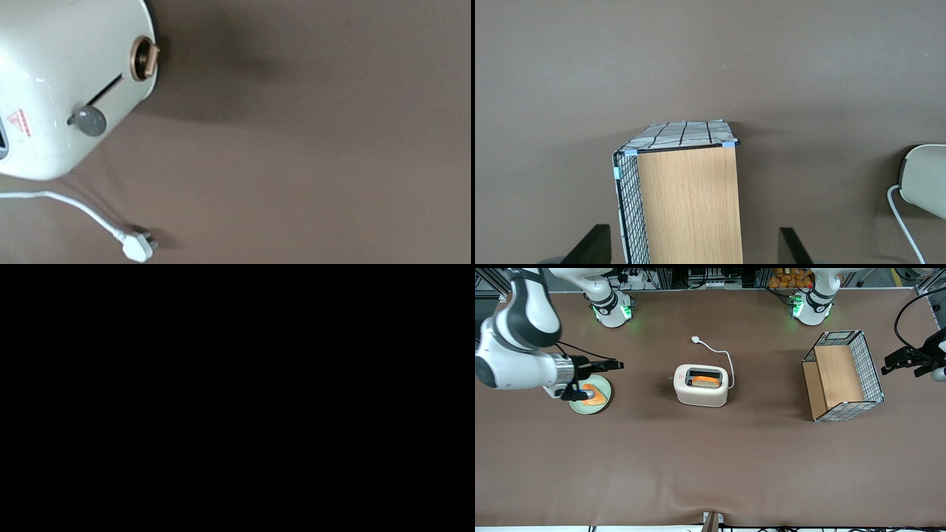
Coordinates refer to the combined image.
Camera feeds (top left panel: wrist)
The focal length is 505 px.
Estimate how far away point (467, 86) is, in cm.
38.6
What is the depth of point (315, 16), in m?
0.401
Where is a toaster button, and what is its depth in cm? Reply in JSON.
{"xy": [89, 119], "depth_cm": 35.4}
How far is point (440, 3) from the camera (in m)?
0.359
